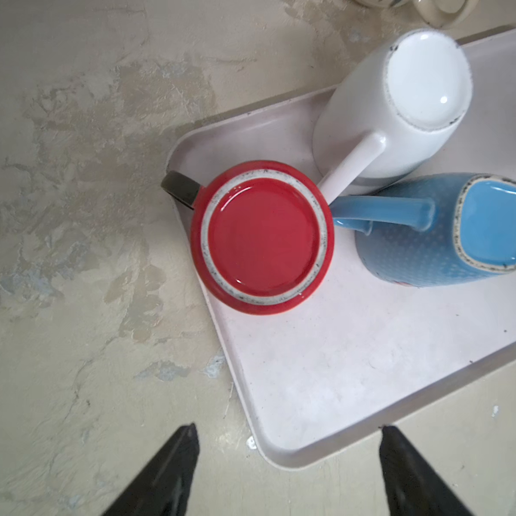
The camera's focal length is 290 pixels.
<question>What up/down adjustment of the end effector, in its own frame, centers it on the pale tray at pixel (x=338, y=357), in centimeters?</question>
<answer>The gripper's vertical error to the pale tray at pixel (x=338, y=357), expressed in its own frame, is 10.3 cm down.</answer>
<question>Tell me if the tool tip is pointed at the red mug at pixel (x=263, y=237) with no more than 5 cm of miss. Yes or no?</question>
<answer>Yes.</answer>
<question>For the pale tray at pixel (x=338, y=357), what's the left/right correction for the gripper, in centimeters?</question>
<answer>It comes to 4.1 cm right.</answer>
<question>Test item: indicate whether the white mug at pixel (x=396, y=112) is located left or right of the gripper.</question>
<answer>Right.</answer>
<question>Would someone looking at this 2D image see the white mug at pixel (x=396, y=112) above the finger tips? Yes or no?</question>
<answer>Yes.</answer>
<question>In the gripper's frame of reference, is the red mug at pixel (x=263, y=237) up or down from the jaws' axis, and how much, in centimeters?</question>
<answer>The up/down offset of the red mug at pixel (x=263, y=237) from the tool axis, in the gripper's own frame, is 2.5 cm up.</answer>
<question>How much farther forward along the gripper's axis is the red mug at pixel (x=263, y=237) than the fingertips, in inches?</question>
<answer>Around 3.0 in forward.</answer>
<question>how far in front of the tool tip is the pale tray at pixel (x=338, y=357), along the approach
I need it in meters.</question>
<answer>0.122 m more.</answer>
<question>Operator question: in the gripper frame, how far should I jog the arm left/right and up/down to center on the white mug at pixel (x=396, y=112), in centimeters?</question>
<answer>The gripper should go 5.5 cm right and 8.0 cm up.</answer>
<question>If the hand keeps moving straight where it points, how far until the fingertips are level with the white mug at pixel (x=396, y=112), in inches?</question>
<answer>I'd say 4.0 in.</answer>
